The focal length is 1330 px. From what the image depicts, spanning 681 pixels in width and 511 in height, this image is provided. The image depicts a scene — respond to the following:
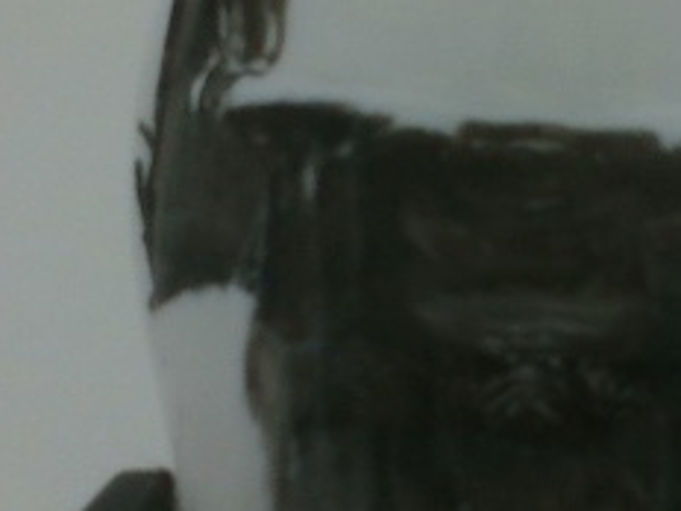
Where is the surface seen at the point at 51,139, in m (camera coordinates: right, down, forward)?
(-0.059, -0.024, 0.279)

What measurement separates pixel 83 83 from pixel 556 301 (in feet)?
0.69

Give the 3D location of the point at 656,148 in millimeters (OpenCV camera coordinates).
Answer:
(22, -8, 93)

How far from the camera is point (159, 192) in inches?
4.05

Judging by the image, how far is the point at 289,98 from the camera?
90mm

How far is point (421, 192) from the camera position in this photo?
8.6cm

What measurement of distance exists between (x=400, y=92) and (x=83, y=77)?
201mm

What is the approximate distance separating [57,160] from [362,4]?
19.7cm

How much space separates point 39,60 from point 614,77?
20.8cm

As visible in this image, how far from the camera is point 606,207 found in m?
0.09

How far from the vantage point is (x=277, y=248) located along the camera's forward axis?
0.288 feet

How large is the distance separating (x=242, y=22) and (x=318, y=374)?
1.07 inches

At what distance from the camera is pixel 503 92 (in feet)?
0.29

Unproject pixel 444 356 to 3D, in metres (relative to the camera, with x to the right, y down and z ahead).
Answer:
(0.007, 0.006, 0.083)

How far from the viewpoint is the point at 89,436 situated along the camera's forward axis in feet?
0.90

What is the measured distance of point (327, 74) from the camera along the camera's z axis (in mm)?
90

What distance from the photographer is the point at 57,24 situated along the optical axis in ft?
0.92

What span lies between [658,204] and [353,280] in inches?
0.86
